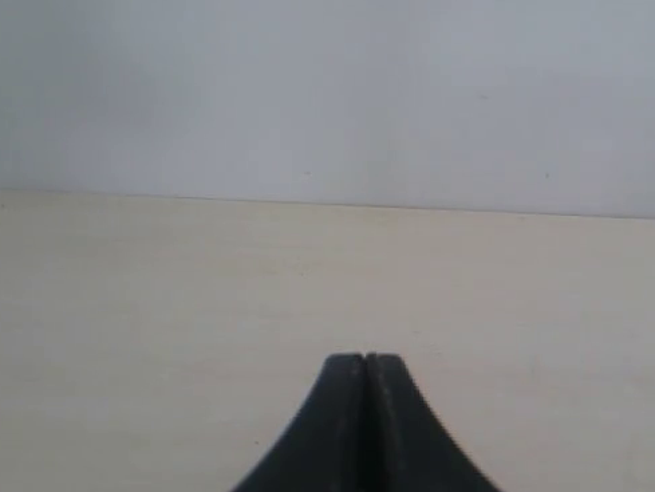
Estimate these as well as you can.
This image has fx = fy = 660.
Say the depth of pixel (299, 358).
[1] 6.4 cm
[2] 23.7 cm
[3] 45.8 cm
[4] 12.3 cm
3
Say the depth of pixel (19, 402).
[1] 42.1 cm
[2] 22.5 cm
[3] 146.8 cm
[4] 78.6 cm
1
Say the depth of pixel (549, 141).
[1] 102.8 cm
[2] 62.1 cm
2
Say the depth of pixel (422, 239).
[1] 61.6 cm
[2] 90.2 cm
1
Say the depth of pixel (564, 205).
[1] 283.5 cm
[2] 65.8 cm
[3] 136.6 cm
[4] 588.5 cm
2
